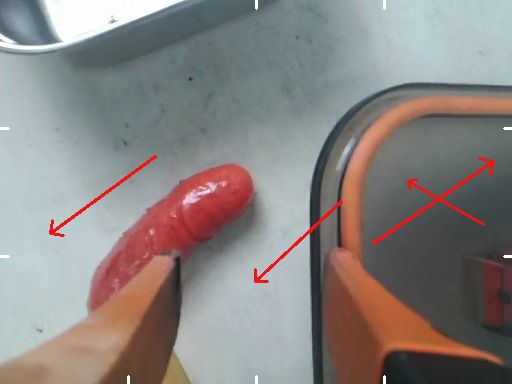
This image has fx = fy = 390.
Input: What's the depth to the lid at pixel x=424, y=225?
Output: 18.7 cm
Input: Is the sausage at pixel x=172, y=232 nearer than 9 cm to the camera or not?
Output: no
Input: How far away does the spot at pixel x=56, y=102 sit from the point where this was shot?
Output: 18.9 cm
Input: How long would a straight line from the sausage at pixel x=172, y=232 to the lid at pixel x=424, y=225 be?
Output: 11.6 cm
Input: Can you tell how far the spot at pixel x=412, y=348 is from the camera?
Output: 7.0 cm
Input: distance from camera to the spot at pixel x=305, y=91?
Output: 19.0 cm
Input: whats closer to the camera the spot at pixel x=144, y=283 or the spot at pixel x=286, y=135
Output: the spot at pixel x=144, y=283
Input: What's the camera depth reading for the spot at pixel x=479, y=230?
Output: 18.8 cm
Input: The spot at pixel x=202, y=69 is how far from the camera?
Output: 18.9 cm
